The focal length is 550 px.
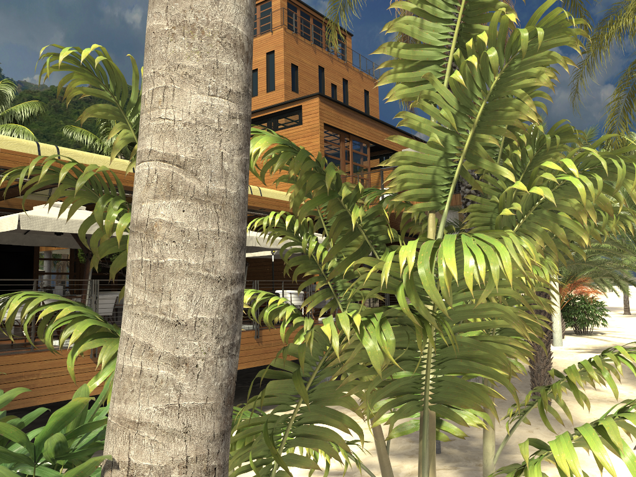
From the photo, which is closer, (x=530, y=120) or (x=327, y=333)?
(x=327, y=333)

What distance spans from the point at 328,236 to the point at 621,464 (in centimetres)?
621

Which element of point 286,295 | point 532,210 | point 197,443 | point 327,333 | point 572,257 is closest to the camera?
point 197,443

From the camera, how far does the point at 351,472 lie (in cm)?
774

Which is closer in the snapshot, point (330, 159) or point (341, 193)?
point (341, 193)

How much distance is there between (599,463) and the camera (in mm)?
2348

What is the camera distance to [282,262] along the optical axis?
18.2 meters

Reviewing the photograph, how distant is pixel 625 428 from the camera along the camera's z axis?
2.88m

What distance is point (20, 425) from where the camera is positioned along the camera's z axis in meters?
2.87

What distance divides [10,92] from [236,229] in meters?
37.0

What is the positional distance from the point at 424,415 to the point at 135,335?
6.26ft

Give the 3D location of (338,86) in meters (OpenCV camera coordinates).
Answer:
(1.24, -8.70, 33.91)

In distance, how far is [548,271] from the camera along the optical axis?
4.51 m

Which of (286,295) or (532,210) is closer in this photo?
(532,210)

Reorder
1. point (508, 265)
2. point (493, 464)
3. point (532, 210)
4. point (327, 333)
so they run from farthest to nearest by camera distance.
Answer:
point (493, 464) > point (532, 210) > point (327, 333) > point (508, 265)

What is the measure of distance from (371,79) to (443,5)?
3510cm

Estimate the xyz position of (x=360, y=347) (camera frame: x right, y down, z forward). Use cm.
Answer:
(21, 60, 277)

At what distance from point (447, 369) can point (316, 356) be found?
2.34ft

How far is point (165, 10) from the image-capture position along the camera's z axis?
1.87 m

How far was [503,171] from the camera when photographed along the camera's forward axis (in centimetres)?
356

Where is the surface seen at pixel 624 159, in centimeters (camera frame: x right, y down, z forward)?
(185, -41, 332)

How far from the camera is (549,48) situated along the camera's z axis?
3246mm

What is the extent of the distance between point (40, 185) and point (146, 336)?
5.97 ft
